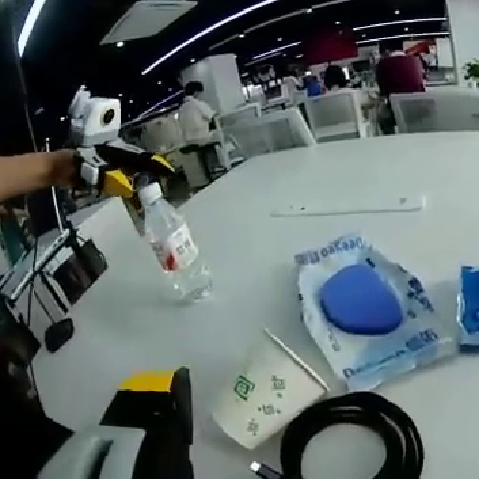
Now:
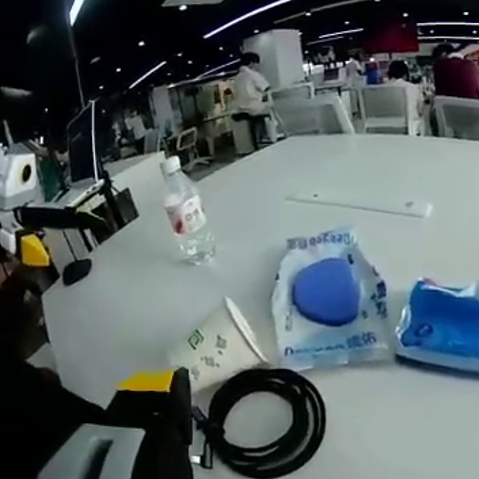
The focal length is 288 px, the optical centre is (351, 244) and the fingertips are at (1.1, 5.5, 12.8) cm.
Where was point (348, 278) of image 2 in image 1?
[377, 282]
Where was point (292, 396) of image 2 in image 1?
[374, 421]
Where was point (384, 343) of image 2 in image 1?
[448, 337]
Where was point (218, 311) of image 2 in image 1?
[262, 348]
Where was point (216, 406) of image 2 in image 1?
[287, 456]
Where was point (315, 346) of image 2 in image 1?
[376, 359]
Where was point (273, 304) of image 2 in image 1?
[308, 327]
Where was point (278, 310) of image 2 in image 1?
[317, 331]
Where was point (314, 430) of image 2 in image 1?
[410, 451]
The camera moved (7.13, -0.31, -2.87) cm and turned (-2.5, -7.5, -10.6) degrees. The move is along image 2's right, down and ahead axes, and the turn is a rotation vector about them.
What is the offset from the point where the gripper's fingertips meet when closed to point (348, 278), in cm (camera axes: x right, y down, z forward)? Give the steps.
Match in image 1: (377, 282)
Lens distortion: small
Without the rotation = (377, 282) rotated by (2.5, 7.5, 10.6) degrees = (409, 278)
Disparity in x = 409 - 348 = 61 px
Pixels from centre = 409 - 351 = 58 px
Depth = (focal length * move right - pixels from centre * move ahead) / disparity = (288 * 7.13 - 58 * (-2.87)) / 61 = (2053.44 - (-166.46)) / 61 = 2219.9 / 61 = 36.4 cm
Right of the camera = (x - centre x) * depth / focal length = (348 - 351) * 36.4 / 288 = -0.4 cm
Down from the camera = (y - centre y) * depth / focal length = (278 - 244) * 36.4 / 288 = 4.3 cm
From the fingertips = (right, down, depth) - fingertips = (-0.4, 4.3, 36.4) - (1.1, 5.5, 12.8) = (-1.5, -1.2, 23.6) cm
Between the fingers? no
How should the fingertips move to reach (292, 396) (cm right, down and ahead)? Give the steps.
Match in image 1: (374, 421)
Lens distortion: significant, but it mostly cancels in the depth
Without the rotation = (374, 421) rotated by (2.5, 7.5, 10.6) degrees = (380, 411)
Disparity in x = 380 - 292 = 88 px
Pixels from centre = 380 - 351 = 29 px
Depth = (focal length * move right - pixels from centre * move ahead) / disparity = (288 * 7.13 - 29 * (-2.87)) / 88 = (2053.44 - (-83.23)) / 88 = 2136.67 / 88 = 24.3 cm
Right of the camera ≈ -5.6 cm
Down from the camera ≈ 14.6 cm
From the fingertips = (right, down, depth) - fingertips = (-5.6, 14.6, 24.3) - (1.1, 5.5, 12.8) = (-6.7, 9.1, 11.5) cm
Between the fingers? no
